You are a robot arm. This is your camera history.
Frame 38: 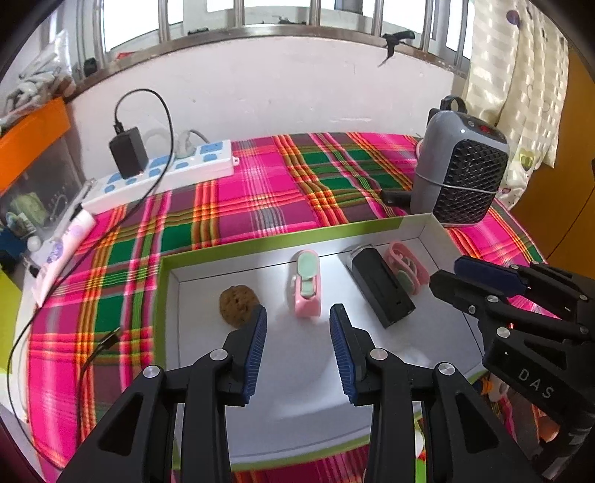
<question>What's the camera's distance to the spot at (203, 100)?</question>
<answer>32.9 cm</answer>
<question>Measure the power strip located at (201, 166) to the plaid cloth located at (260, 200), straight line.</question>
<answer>9.9 cm</answer>
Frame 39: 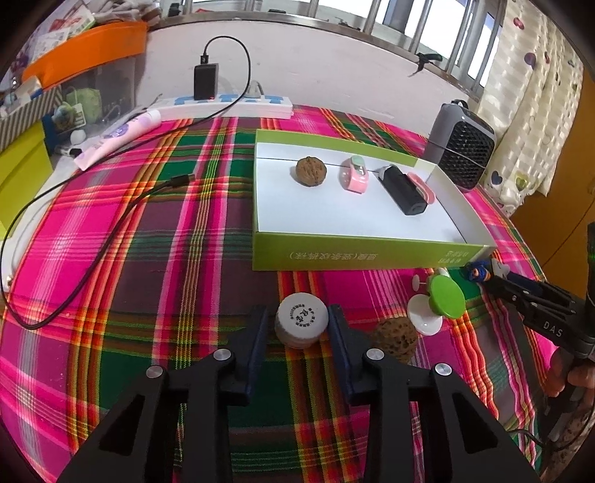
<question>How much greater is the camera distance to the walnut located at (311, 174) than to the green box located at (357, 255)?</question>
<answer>5.5 cm</answer>
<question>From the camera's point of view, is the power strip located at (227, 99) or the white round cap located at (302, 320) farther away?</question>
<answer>The power strip</answer>
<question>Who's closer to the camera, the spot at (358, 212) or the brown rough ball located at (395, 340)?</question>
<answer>The brown rough ball located at (395, 340)</answer>
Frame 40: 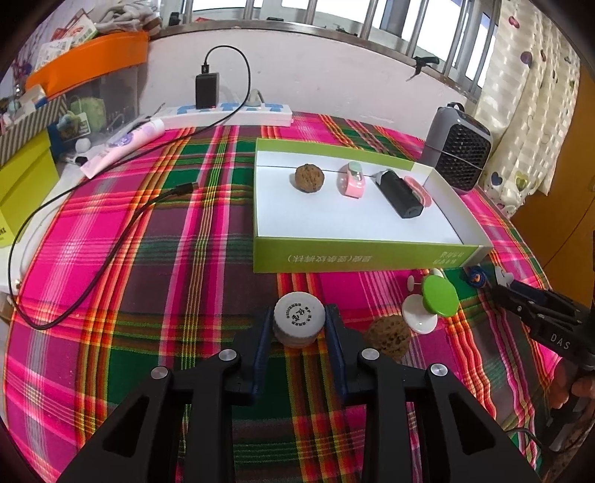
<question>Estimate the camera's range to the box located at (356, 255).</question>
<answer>15.0 cm</answer>
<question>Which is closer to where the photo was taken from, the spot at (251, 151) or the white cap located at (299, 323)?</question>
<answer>The white cap located at (299, 323)</answer>
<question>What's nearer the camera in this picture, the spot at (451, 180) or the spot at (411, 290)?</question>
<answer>The spot at (411, 290)</answer>
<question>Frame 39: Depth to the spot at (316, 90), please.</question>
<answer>44.3 cm</answer>
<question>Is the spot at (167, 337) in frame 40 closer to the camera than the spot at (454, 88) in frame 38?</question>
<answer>Yes</answer>
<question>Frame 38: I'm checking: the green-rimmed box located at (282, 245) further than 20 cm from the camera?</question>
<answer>No</answer>
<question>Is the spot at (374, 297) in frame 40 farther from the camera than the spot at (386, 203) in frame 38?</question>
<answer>No</answer>
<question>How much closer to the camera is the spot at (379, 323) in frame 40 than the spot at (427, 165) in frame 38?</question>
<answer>6.2 cm</answer>
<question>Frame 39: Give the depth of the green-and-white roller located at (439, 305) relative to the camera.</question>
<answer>11.7 cm</answer>
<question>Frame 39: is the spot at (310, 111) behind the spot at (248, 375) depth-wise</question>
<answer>Yes</answer>
